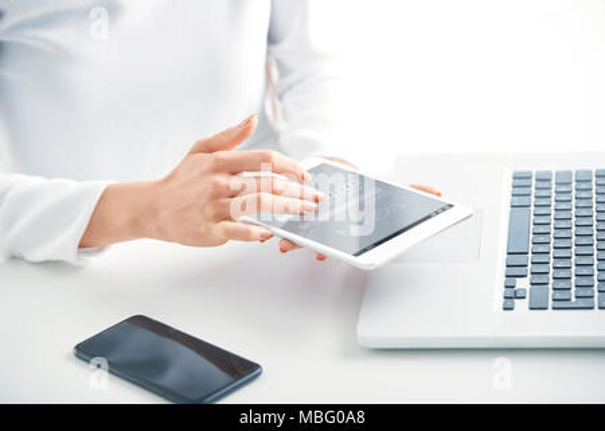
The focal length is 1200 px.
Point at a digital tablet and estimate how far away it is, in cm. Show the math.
Position in the image: (363, 217)
Edges: (248, 217), (471, 214)
Span in the image = sqrt((471 - 248)^2 + (217 - 214)^2) = 223 px
Real span: about 18.5 cm
Distance from the camera = focal length * real span / span in the image = 1200 * 18.5 / 223 = 99.6 cm
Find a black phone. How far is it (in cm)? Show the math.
Position in the image: (168, 361)
Edges: (82, 341), (252, 379)
Span in the image = sqrt((252 - 82)^2 + (379 - 341)^2) = 174 px
Real span: about 13.2 cm
Distance from the camera = focal length * real span / span in the image = 1200 * 13.2 / 174 = 91.0 cm
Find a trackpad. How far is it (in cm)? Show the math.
Position in the image: (449, 244)
Edges: (395, 261), (481, 229)
Span in the image = sqrt((481 - 395)^2 + (261 - 229)^2) = 92 px
Real span: about 7.9 cm
Distance from the camera = focal length * real span / span in the image = 1200 * 7.9 / 92 = 103.0 cm
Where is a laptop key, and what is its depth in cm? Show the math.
Position in the image: (519, 230)
Edges: (518, 252), (519, 208)
Span in the image = sqrt((519 - 518)^2 + (252 - 208)^2) = 44 px
Real span: about 3.8 cm
Distance from the camera = focal length * real span / span in the image = 1200 * 3.8 / 44 = 103.6 cm
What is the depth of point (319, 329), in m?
0.96
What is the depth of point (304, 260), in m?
1.07
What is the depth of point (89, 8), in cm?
122.7
